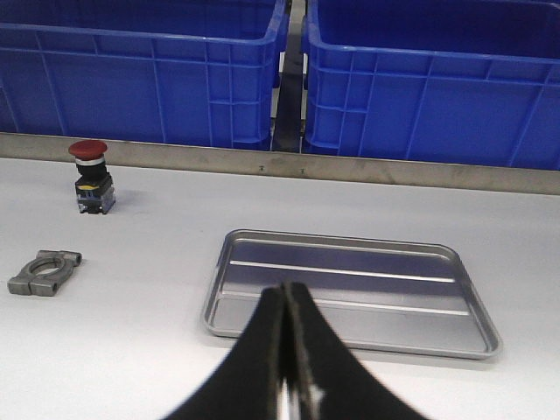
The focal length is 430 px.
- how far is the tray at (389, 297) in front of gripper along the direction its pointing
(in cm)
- Approx. 22 centimeters.
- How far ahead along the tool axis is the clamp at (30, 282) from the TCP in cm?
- The clamp at (30, 282): 21 centimeters.
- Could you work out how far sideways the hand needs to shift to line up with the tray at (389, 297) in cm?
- For the tray at (389, 297): 10 centimeters right.
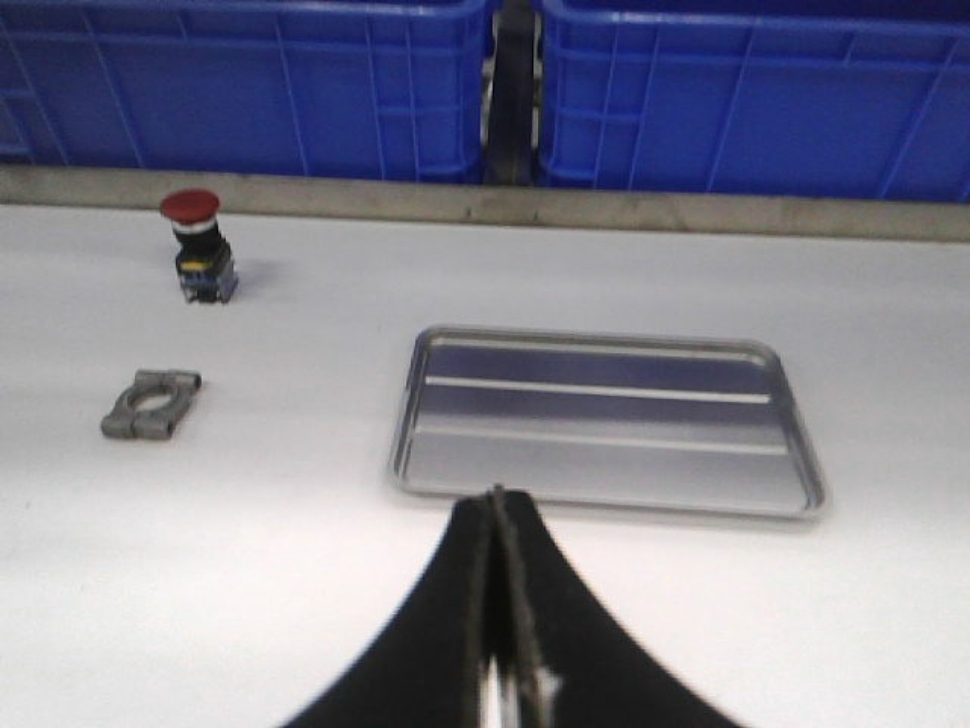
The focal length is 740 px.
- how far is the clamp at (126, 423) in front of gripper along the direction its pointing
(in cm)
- Approx. 28 centimeters.
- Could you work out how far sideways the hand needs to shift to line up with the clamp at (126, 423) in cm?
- For the clamp at (126, 423): 20 centimeters left.
